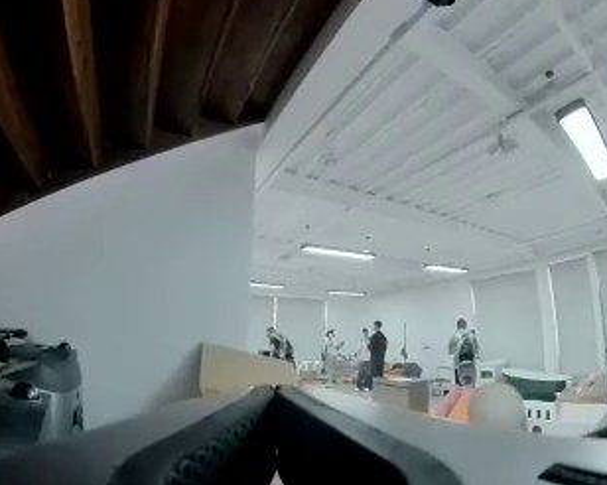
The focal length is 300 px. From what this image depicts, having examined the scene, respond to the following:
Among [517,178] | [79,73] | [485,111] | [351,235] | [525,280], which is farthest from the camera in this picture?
[525,280]

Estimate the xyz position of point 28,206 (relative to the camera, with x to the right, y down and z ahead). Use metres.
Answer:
(-1.282, -0.174, 1.059)

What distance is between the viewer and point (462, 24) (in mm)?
1245

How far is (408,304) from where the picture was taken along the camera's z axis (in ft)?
19.224

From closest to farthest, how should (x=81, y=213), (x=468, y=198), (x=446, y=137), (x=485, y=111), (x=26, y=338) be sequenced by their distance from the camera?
(x=26, y=338)
(x=81, y=213)
(x=485, y=111)
(x=446, y=137)
(x=468, y=198)

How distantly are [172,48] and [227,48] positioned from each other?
28.4 cm

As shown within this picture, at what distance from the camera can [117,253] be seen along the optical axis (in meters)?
1.265

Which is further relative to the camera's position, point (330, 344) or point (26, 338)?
point (330, 344)

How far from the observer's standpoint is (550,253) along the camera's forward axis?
4558 millimetres

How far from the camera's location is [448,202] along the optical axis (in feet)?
10.723

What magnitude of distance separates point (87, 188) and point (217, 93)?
832 millimetres

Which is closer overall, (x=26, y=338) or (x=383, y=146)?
(x=26, y=338)

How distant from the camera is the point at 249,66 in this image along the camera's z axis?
1278mm

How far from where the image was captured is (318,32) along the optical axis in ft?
4.164

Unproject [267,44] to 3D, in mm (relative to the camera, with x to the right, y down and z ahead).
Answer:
(-146, -876, 1163)

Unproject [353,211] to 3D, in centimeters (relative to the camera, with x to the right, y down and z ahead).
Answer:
(54.6, -33.1, 321.2)

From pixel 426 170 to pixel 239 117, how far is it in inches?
68.58

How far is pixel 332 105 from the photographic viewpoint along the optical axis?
153.8 centimetres

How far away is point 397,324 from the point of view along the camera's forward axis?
5.736 m

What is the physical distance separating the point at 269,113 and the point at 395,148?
1.114 m

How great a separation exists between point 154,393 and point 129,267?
624 mm

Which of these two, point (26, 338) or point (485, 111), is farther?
point (485, 111)

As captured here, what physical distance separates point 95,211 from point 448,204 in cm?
342.4
